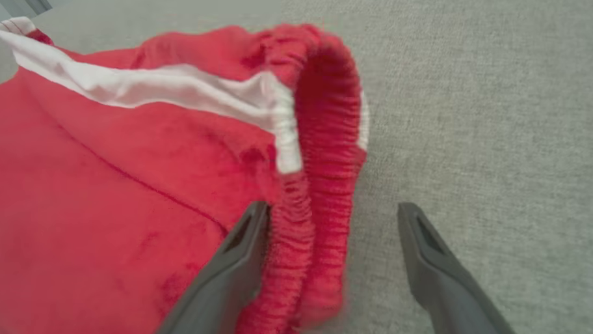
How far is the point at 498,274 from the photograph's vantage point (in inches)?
3.51

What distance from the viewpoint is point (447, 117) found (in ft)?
0.43

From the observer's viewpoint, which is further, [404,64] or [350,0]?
[350,0]

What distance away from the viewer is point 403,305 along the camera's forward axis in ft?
0.30

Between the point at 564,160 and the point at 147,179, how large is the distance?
166 millimetres

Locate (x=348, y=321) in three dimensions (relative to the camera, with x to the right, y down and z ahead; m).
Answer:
(0.016, 0.047, 0.094)

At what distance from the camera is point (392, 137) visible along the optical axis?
13.2 cm

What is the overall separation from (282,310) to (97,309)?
70 millimetres

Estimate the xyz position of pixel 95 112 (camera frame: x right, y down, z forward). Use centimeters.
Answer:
(-10.9, -2.9, 18.5)

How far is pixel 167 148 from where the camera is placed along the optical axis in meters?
0.15

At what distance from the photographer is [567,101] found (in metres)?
0.12

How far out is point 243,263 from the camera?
0.08 m

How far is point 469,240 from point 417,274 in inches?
1.20

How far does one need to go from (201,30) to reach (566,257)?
25.3cm

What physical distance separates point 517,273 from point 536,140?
54 millimetres

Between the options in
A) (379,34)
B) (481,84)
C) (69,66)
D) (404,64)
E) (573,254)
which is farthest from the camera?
(69,66)

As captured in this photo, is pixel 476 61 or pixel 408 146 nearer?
pixel 408 146

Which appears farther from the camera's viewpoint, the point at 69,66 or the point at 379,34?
the point at 69,66

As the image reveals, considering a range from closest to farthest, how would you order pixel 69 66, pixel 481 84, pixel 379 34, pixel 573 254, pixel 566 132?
pixel 573 254, pixel 566 132, pixel 481 84, pixel 379 34, pixel 69 66

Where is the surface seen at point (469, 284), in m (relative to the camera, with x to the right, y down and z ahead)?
(0.039, 0.027, 0.069)

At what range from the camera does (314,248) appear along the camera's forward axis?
102 mm

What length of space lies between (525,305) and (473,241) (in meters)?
0.02

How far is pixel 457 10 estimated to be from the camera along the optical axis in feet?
0.59
